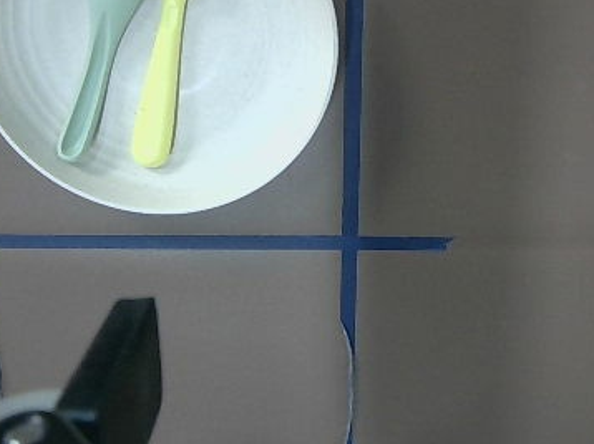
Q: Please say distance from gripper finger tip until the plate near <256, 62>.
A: 287 millimetres.
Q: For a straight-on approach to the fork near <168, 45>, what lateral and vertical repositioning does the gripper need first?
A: Left: 107 millimetres, then up: 27 millimetres.
